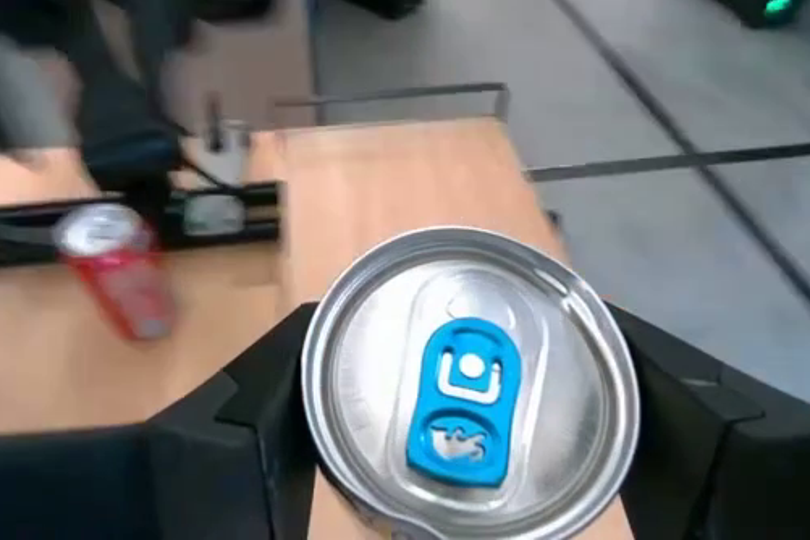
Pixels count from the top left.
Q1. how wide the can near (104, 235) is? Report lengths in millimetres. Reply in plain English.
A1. That'd be about 63 mm.

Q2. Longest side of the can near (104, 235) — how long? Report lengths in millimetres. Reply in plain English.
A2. I'd put the can near (104, 235) at 130 mm.

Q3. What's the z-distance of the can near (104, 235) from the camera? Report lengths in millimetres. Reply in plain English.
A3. About 403 mm from the camera.

